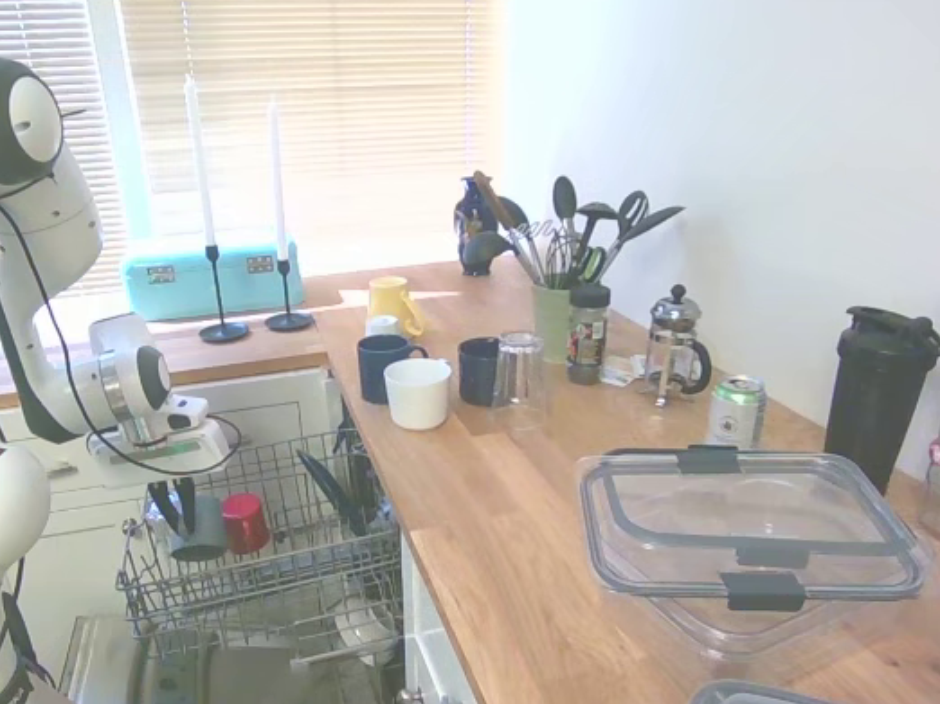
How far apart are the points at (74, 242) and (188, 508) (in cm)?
47.8
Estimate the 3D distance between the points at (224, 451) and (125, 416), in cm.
17.7
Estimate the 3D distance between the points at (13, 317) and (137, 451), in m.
0.313
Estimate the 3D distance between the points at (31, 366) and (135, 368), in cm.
11.9
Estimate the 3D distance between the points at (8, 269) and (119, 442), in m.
0.352
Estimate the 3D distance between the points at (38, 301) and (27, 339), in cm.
6.0
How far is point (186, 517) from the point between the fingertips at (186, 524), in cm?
2.4
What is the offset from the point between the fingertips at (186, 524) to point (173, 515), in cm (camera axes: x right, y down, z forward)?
-1.5, -1.7, -1.7
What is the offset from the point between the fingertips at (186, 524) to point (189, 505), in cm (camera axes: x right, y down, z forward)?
1.0, -3.4, -1.6
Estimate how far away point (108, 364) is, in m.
0.893
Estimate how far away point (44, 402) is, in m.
0.866
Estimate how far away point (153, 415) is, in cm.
99.8
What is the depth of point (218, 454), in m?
1.032
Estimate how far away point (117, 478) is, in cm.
105.9
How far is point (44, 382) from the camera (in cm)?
86.2
